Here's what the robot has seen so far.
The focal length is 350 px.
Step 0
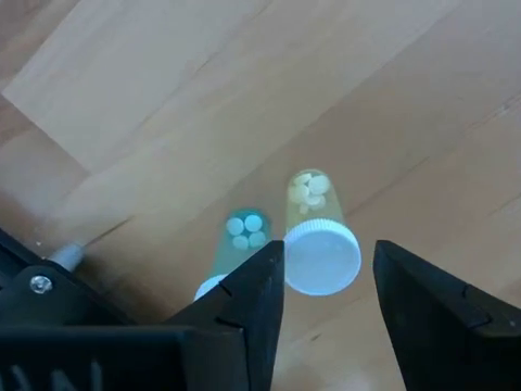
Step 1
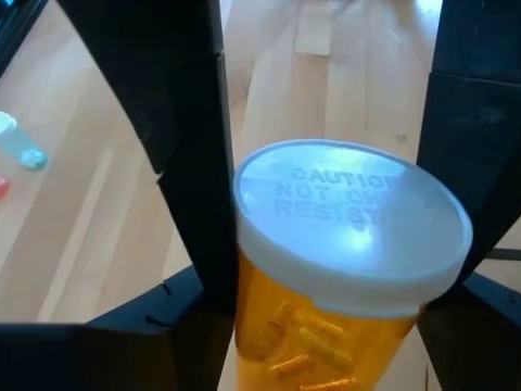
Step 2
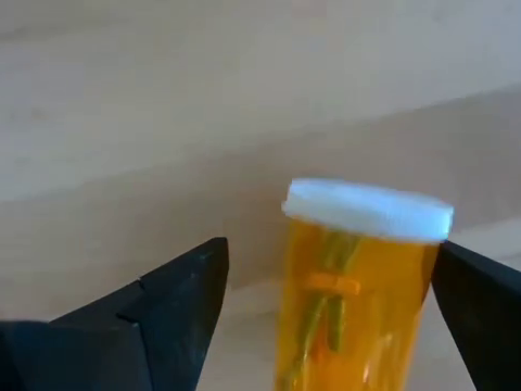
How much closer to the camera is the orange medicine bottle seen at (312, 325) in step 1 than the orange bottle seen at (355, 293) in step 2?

3.7 cm

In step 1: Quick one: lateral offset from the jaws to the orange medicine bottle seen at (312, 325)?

0.6 cm left

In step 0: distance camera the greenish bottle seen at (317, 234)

Approximately 10.6 cm

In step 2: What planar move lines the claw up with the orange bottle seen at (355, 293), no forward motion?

0.8 cm right and 0.6 cm down

